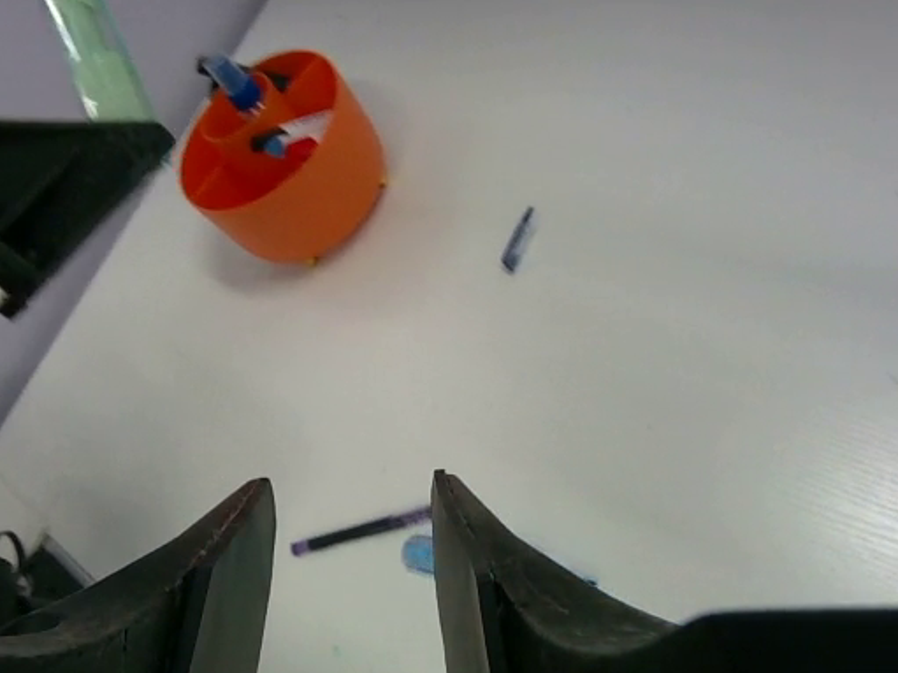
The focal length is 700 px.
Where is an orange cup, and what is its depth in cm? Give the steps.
Pixel: (289, 208)
Endpoints: (220, 228), (352, 95)
Apparent span = sqrt((352 - 220)^2 + (228 - 95)^2) = 187 px
Real span ≈ 13.5 cm
Distance from the camera = focal length * real span / apparent span = 700 * 13.5 / 187 = 50.5 cm
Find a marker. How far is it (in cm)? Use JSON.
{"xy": [398, 521], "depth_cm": 43.9}
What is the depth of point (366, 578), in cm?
43.8
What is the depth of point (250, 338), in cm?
56.7
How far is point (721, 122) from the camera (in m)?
0.439
